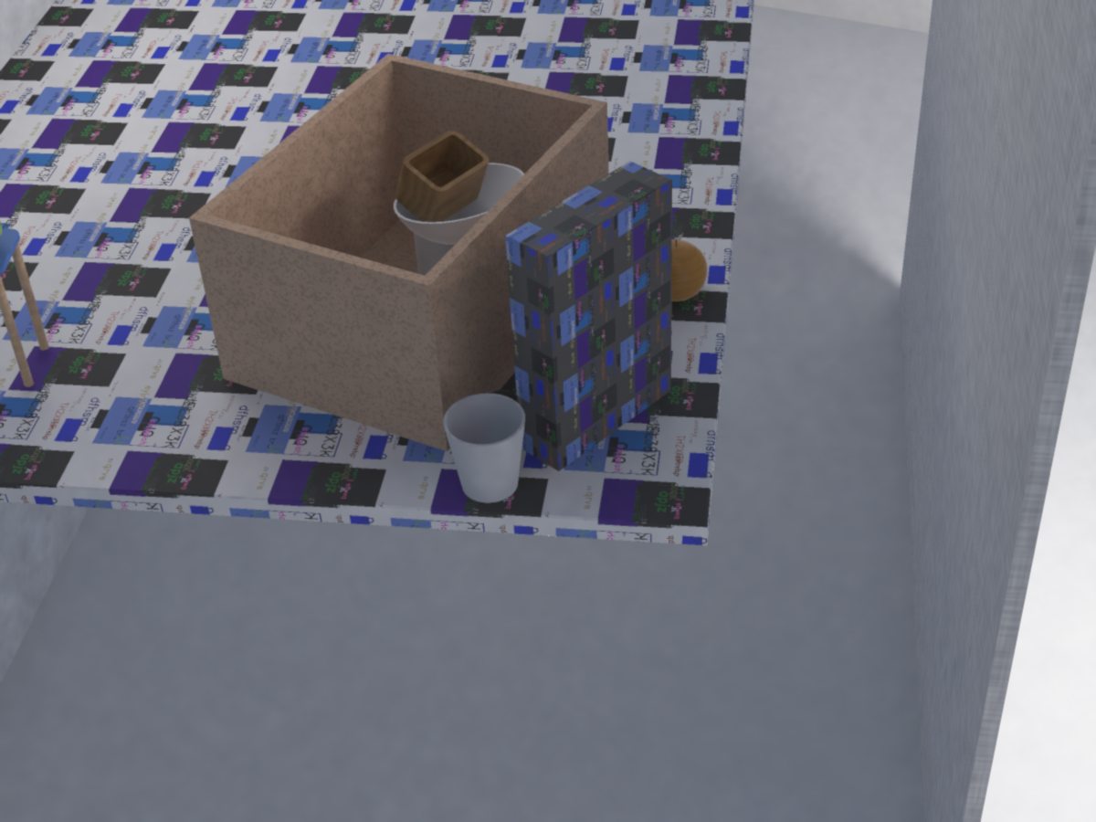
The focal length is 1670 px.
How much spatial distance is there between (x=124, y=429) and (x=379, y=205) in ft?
1.484

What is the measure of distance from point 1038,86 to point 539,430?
61.1cm

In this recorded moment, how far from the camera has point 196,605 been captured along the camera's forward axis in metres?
2.750

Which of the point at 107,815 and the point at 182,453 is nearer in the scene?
the point at 182,453

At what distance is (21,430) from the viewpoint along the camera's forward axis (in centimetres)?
186.8

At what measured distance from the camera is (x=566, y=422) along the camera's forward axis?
1.745 meters

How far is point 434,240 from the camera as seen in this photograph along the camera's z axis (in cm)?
189.7

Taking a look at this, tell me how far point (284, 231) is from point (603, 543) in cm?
106.7

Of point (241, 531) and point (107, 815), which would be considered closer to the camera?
point (107, 815)

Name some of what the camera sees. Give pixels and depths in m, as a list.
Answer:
- bin (441, 177): 1.971 m
- cup (486, 462): 1.695 m

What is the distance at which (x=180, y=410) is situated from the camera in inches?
74.12

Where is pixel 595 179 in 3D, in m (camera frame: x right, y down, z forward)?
(0.055, -0.272, 1.963)

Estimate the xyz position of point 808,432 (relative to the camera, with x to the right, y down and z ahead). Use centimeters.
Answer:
(47.1, 3.9, 301.7)

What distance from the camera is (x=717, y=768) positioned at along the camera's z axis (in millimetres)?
2449

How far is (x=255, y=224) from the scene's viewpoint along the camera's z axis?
73.74 inches

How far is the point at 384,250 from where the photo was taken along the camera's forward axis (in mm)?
2106

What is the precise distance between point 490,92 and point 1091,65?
812 millimetres

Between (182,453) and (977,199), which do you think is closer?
(182,453)
